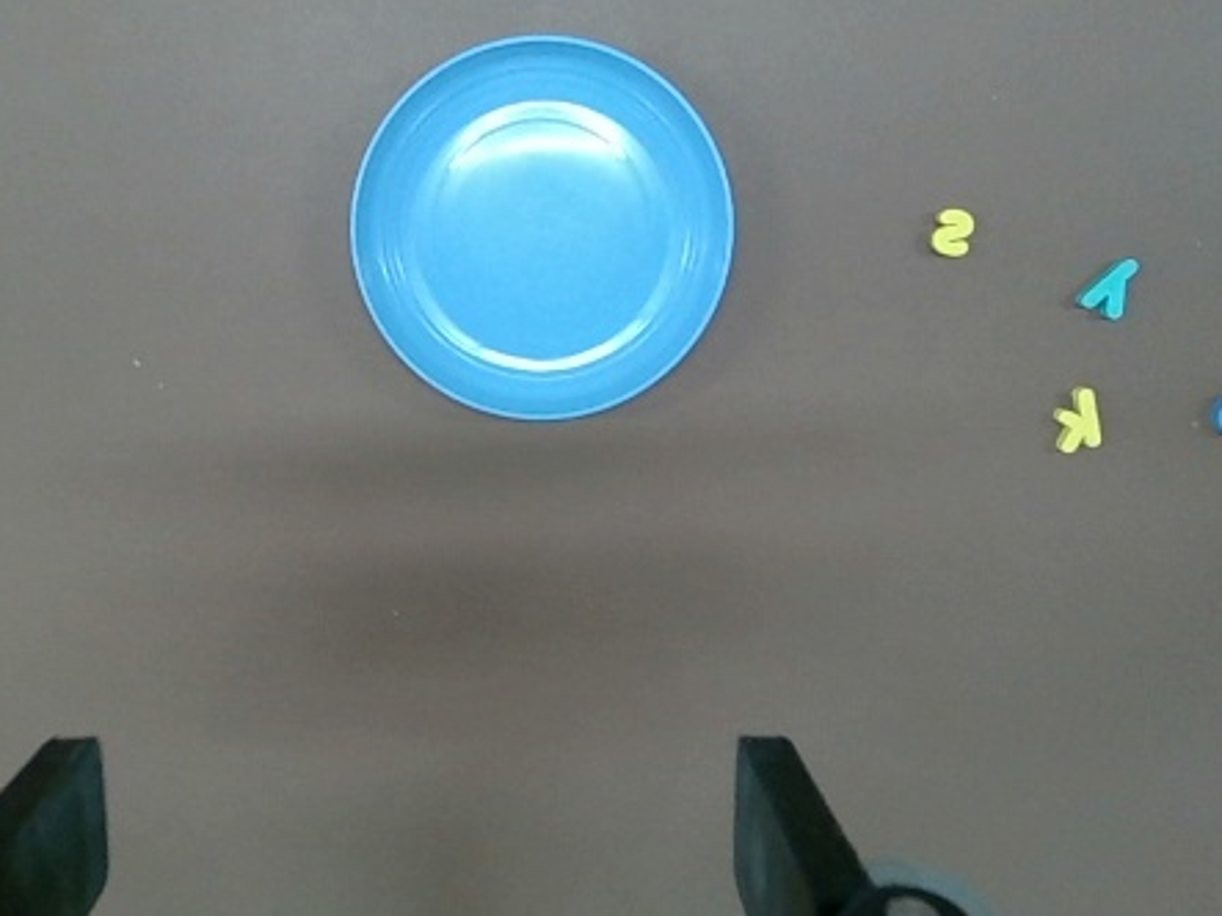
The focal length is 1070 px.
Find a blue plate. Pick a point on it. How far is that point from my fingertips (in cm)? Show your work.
Where the fingertips would meet: at (424, 761), depth ≈ 16.4 cm
Blue plate: at (542, 191), depth ≈ 56.7 cm
Forward = object depth − fingertip depth = 56.7 − 16.4 = 40.3 cm
Right of the fingertips ≈ 3.7 cm
Down from the fingertips ≈ -15.0 cm
Total distance = √(forward² + right² + down²) = √(40.3² + 3.7² + (-15.0)²) = 43.2 cm
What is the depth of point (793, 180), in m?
0.568
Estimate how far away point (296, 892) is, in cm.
63.7
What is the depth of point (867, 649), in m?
0.606
